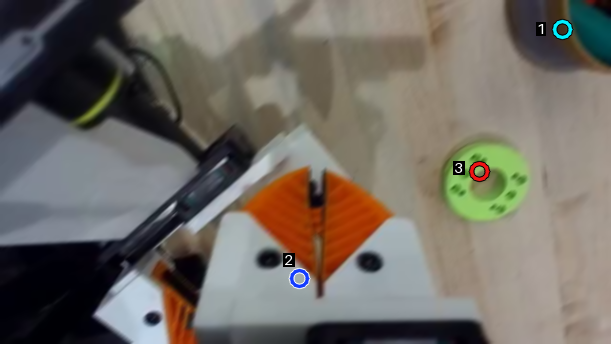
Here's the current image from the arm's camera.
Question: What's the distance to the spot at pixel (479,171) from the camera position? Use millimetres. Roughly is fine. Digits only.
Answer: 368

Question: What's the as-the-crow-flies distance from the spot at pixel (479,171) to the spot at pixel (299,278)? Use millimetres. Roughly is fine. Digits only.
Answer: 303

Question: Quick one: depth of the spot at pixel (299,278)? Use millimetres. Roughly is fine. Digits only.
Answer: 129

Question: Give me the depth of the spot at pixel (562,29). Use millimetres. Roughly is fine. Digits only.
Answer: 257

